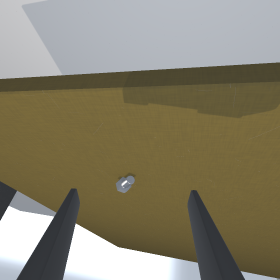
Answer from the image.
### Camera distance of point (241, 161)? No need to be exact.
Its depth is about 0.26m.

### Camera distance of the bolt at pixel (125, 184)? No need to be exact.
Its depth is about 0.36m.

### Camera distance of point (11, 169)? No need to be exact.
Its depth is about 0.47m.

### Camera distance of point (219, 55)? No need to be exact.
Its depth is about 0.86m.

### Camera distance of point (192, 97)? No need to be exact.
Its depth is about 0.19m.

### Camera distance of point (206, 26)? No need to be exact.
Its depth is about 0.78m.

